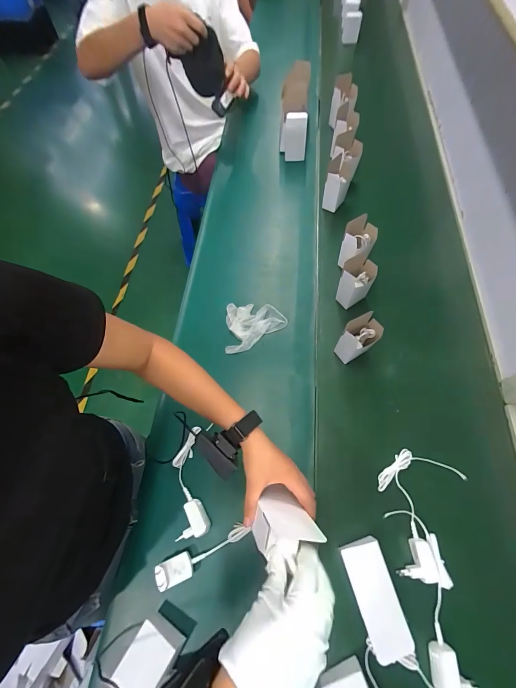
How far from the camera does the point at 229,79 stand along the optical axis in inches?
35.88

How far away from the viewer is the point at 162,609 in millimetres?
509

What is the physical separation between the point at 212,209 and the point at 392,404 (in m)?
0.816

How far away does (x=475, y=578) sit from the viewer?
21.96 inches

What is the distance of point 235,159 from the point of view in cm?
131.7

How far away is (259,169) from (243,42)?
0.466 metres

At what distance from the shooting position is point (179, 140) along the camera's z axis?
4.108 feet

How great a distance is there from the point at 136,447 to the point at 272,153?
4.749 feet

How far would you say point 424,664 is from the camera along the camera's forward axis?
0.459 m

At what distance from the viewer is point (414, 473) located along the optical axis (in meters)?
0.693

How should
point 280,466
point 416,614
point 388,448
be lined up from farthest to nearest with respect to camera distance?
1. point 388,448
2. point 416,614
3. point 280,466

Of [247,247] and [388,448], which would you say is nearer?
[388,448]

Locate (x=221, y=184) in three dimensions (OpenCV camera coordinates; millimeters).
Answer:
(-125, -556, 1040)

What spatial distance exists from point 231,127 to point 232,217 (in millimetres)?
723

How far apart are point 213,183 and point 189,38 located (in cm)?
36.3

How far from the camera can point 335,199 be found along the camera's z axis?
890 mm

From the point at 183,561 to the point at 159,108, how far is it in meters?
1.510

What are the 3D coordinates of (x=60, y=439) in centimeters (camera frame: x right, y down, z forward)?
(-19.7, 9.5, 29.8)

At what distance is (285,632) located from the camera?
0.821 feet

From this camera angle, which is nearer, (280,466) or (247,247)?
(280,466)

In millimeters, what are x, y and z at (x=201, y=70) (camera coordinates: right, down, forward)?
(-169, -815, 892)

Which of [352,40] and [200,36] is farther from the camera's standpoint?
[352,40]

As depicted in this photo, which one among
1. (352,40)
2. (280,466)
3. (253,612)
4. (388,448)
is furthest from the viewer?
(352,40)
